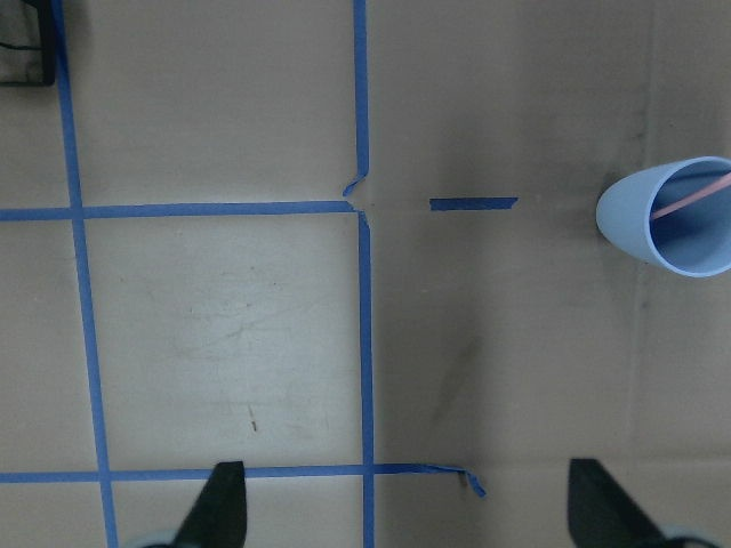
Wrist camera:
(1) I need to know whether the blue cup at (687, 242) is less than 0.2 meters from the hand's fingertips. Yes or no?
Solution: no
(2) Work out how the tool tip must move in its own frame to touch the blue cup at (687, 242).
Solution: 0.233 meters to the right; 0.057 meters up; 0.253 meters forward
